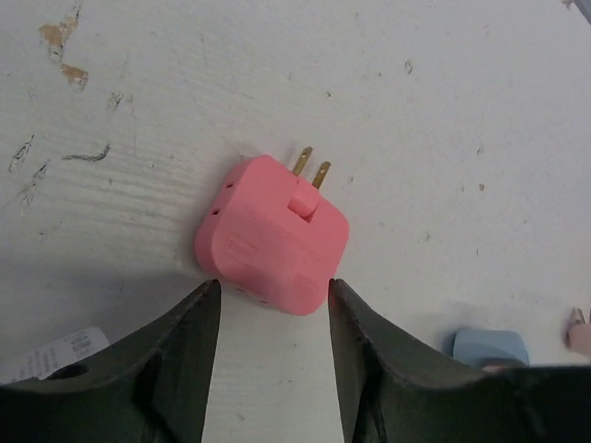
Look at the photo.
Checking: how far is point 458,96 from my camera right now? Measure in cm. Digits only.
26.9
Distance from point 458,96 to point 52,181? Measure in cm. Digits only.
24.6
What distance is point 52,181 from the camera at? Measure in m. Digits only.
0.138
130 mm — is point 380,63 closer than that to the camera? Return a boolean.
false
